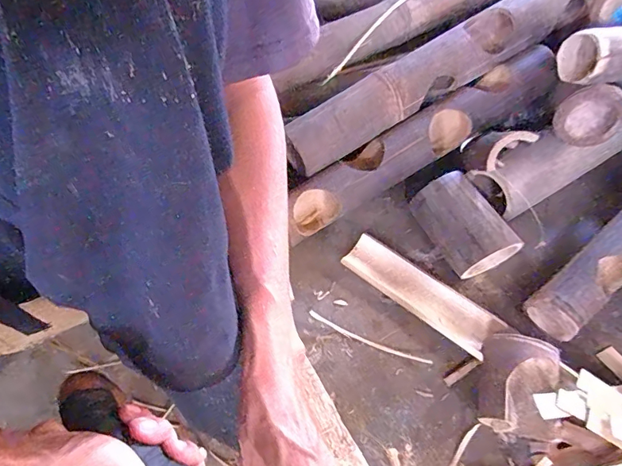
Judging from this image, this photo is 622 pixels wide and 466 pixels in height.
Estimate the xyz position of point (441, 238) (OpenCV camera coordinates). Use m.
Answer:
(0.170, 0.010, 0.610)

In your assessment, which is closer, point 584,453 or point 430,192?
point 584,453

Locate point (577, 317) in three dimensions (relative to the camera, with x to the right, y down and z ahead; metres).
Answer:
(0.304, 0.099, 0.536)

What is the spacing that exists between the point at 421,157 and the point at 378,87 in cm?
11.5

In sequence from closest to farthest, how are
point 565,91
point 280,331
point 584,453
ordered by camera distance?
point 280,331 → point 584,453 → point 565,91

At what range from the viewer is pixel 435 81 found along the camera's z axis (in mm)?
671

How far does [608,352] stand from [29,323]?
66.2 centimetres

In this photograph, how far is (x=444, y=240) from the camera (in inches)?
23.87

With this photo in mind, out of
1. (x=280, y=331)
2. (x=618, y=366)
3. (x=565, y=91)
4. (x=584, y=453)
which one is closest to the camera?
(x=280, y=331)

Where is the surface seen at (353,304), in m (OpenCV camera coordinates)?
(0.055, 0.097, 0.596)

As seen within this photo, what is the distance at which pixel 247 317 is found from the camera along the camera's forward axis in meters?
0.327

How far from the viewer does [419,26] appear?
0.731 metres

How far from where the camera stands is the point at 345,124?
626mm

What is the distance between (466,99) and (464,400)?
1.322 feet

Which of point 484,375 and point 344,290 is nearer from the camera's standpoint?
point 484,375

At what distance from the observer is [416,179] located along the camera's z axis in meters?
0.640

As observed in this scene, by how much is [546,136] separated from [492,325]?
0.282 m

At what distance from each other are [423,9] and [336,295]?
18.51 inches

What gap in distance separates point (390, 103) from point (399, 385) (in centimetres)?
38.1

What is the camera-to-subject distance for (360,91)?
25.26 inches

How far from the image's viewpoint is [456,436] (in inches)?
20.24

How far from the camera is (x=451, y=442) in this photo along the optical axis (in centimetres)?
51.1
